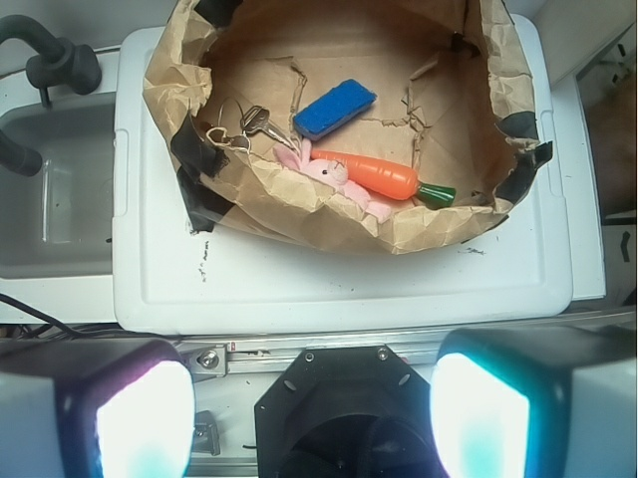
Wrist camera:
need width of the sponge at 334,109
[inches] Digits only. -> 1.2
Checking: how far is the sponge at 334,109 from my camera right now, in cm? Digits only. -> 28.1
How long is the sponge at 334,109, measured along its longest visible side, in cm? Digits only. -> 7.2
